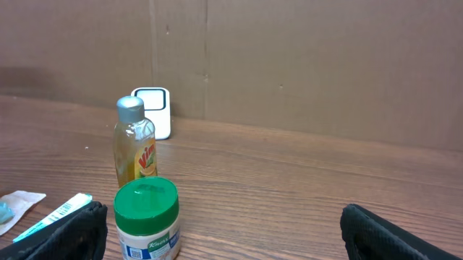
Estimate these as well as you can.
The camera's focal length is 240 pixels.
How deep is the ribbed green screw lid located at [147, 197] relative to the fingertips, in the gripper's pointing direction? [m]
0.122 m
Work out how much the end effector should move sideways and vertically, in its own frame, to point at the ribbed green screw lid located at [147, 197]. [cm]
Left: 8.7 cm; down: 9.7 cm
